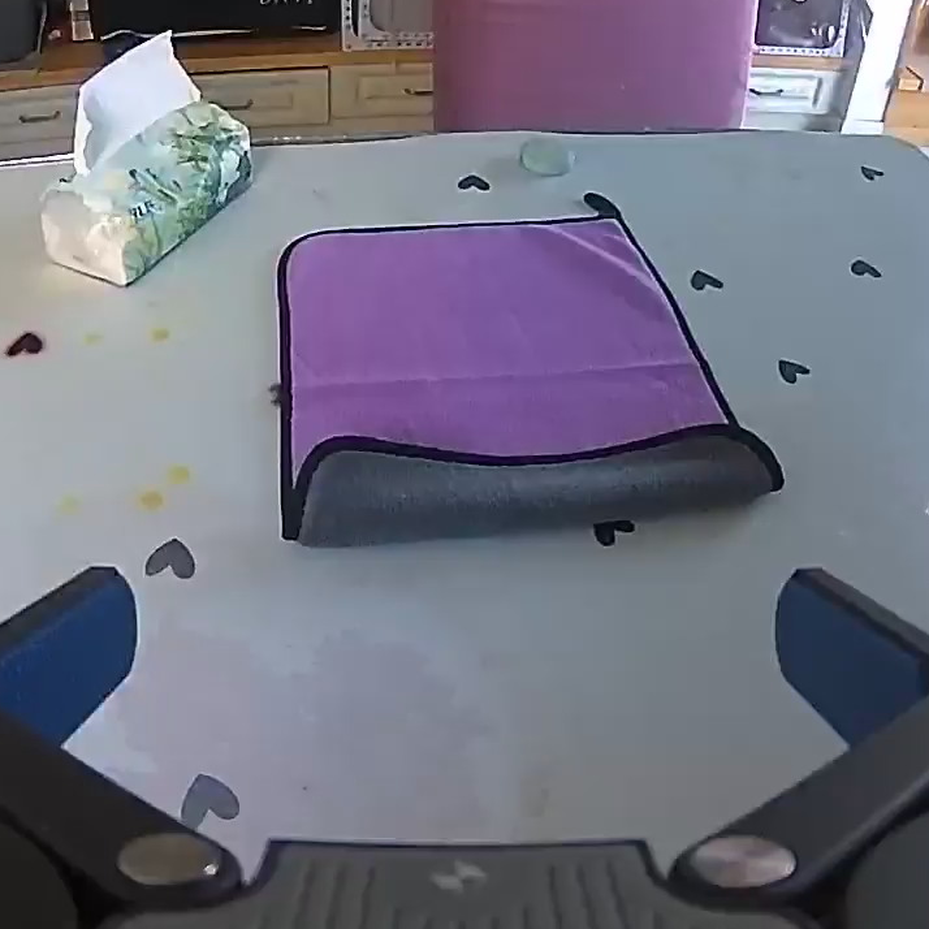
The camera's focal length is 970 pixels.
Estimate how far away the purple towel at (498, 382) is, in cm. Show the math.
Real size ≈ 29.9 cm
Endpoints: (277, 404), (706, 363)
Size in the image = √((706 - 277)² + (404 - 363)²) = 431 px
Distance = focal length × real size / size in the image = 970 × 29.9 / 431 = 67.3 cm
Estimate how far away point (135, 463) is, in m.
0.574
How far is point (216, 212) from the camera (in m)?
0.794
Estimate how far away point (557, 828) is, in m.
0.414
